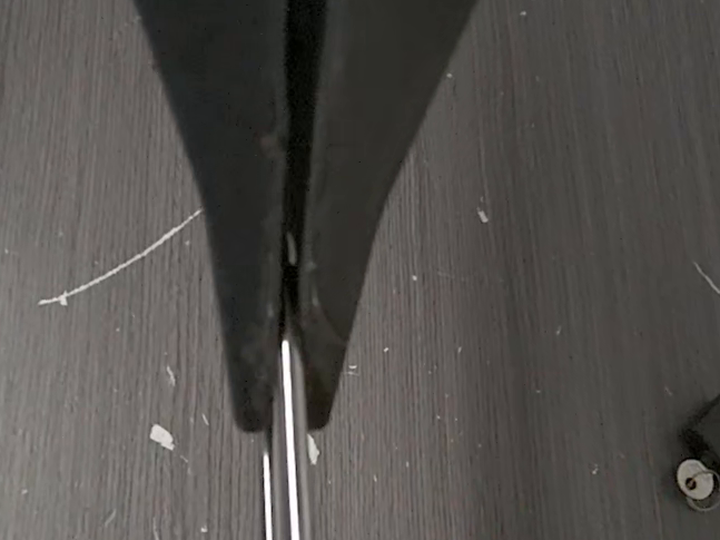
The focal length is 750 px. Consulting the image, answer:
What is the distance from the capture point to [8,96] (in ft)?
1.118

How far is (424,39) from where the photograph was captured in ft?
0.288

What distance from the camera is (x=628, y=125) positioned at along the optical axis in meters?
0.408

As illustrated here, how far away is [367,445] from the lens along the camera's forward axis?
1.015ft

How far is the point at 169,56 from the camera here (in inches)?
3.26

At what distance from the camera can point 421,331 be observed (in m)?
0.336

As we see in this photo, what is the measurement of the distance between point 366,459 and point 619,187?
0.611 ft

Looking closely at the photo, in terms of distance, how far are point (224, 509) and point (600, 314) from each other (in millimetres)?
194

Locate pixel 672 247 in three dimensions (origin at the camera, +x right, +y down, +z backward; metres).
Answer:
(0.151, -0.006, -0.384)

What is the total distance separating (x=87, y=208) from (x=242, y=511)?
14.0 centimetres

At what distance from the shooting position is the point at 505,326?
1.135 feet

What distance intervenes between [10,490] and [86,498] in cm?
2.8

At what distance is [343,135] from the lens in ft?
0.297

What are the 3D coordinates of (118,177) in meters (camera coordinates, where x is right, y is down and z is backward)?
(-0.108, -0.035, -0.336)

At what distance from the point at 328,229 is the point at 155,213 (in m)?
0.253

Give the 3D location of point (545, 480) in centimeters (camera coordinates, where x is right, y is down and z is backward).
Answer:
(7.9, 8.7, -32.0)

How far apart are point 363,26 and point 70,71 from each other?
0.994ft

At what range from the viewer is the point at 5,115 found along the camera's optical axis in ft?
1.104
